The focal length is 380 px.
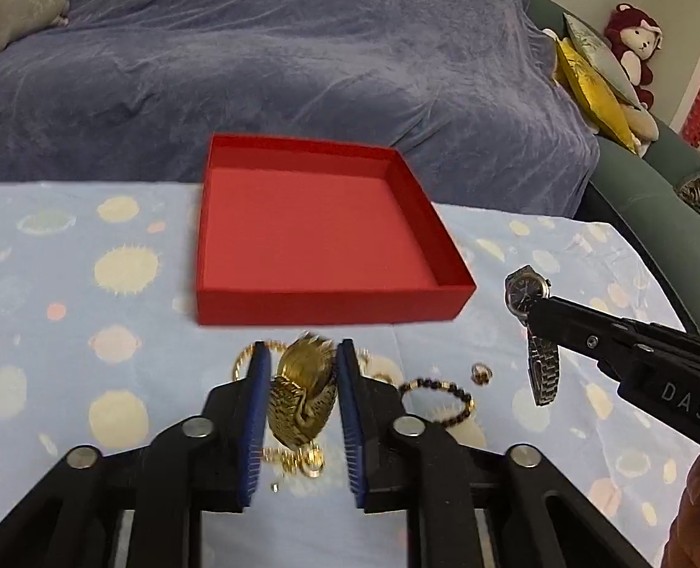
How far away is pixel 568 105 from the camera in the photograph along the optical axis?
1.16 meters

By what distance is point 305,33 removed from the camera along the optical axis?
953 millimetres

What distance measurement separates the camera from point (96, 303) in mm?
273

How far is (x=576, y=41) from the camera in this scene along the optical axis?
126.5cm

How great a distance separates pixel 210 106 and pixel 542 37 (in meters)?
1.41

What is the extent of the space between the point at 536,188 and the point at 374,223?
2.830 ft

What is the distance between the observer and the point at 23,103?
0.57m

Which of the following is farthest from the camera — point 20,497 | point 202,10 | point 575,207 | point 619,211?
point 575,207

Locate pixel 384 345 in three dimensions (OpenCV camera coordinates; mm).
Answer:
(31, 54, 334)

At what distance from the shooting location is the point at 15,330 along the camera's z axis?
0.23 m

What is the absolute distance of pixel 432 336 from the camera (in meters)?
0.35

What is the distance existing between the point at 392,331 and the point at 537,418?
0.548 ft

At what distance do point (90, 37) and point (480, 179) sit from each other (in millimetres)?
1148

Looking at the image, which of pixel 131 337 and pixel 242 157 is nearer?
pixel 131 337

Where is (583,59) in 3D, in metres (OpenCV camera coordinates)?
(1.028, -0.915, 1.202)

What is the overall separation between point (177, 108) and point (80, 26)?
0.56m

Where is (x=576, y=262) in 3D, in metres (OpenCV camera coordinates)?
(0.354, -0.028, 0.523)

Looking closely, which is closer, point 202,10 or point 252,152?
point 252,152

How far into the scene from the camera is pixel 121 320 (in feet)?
0.89

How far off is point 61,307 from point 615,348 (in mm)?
372

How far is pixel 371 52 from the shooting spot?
97.6 centimetres

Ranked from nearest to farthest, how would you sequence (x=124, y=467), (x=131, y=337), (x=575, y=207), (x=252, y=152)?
(x=124, y=467) < (x=131, y=337) < (x=252, y=152) < (x=575, y=207)

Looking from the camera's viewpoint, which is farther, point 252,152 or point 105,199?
point 252,152
